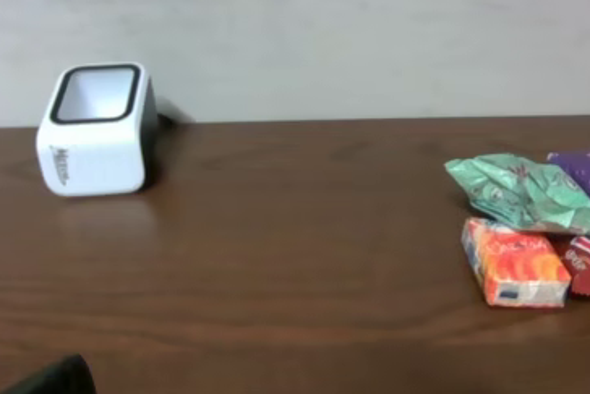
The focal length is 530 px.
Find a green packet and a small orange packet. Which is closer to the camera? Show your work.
Green packet: pixel (522, 192), depth ≈ 37.5 cm
Small orange packet: pixel (522, 274), depth ≈ 33.4 cm
Depths: 33.4 < 37.5
Closer: small orange packet
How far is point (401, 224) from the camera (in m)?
0.43
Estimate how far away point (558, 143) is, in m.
0.56
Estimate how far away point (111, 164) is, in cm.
45.4
